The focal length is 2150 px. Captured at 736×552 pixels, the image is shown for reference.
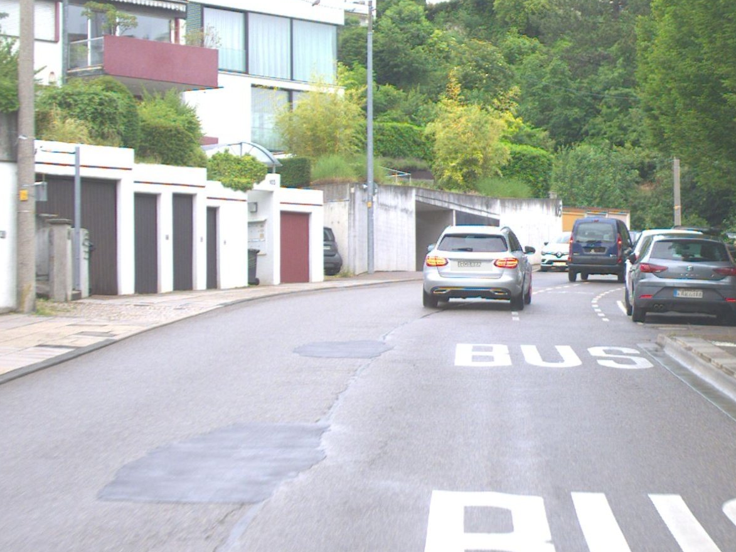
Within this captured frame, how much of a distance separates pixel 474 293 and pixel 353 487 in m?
25.0

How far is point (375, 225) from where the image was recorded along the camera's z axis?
65952 millimetres

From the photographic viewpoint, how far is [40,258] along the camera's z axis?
32311mm

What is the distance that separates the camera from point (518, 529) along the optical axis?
1108 cm

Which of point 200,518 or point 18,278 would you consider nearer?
point 200,518

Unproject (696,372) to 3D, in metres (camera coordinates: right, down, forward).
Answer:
(3.41, 1.01, 22.29)

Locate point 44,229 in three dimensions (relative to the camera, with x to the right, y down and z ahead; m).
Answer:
(-4.82, -0.69, 32.32)

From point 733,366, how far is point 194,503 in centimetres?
1071

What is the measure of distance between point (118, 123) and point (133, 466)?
33.6 m

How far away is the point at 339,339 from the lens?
87.7 ft

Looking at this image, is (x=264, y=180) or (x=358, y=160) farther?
(x=358, y=160)

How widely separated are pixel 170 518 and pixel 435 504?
5.01ft

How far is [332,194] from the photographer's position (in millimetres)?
62066

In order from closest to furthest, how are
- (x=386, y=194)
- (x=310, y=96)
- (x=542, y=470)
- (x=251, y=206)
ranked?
1. (x=542, y=470)
2. (x=251, y=206)
3. (x=386, y=194)
4. (x=310, y=96)

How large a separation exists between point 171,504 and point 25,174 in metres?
21.3

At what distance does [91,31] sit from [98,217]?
109 ft

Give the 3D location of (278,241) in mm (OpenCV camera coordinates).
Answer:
(-2374, -907, 57219)

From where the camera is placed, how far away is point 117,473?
13.2 meters

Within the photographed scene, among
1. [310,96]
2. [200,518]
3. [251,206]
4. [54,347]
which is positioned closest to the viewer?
[200,518]

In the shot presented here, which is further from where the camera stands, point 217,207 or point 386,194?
point 386,194

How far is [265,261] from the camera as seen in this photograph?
54065mm

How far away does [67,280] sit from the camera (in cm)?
3638

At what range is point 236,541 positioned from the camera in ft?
34.4
